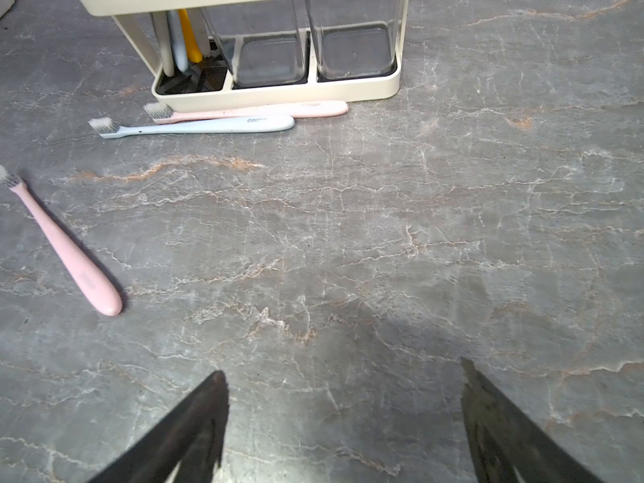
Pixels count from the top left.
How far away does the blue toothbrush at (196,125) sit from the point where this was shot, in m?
Looks like 0.252 m.

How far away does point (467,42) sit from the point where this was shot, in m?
Looks like 0.259 m.

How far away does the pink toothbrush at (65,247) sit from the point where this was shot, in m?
Looks like 0.221 m.

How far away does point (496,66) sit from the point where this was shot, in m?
Looks like 0.242 m.

